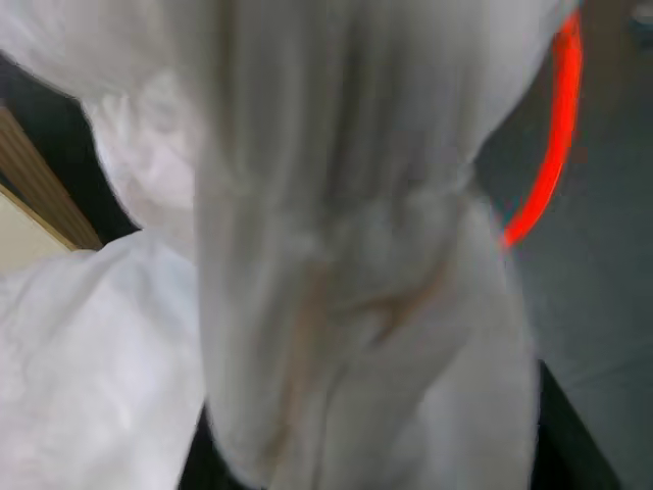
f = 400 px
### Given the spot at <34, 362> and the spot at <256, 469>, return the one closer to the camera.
The spot at <256, 469>

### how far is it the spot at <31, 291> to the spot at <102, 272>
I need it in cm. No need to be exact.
Around 3 centimeters

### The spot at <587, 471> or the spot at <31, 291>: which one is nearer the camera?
The spot at <587, 471>

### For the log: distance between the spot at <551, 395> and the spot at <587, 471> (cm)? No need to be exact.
Around 1 centimeter

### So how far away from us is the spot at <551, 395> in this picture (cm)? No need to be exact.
Around 7 centimeters

